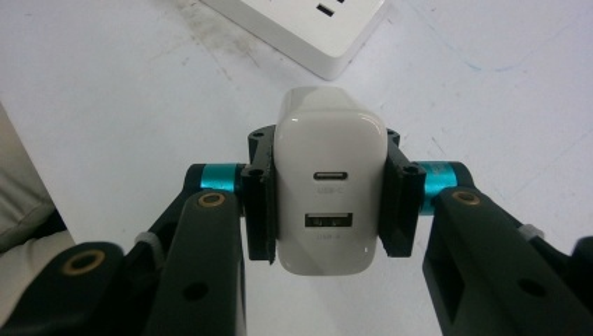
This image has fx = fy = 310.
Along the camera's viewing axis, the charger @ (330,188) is 9 cm out.
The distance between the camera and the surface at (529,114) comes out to 23 cm.
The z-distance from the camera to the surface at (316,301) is 19 cm.
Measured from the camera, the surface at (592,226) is 21 cm away.
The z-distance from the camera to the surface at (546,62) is 24 cm.
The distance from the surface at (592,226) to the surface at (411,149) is 13 cm.
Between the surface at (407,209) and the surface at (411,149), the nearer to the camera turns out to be the surface at (407,209).
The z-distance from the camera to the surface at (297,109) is 9 cm.
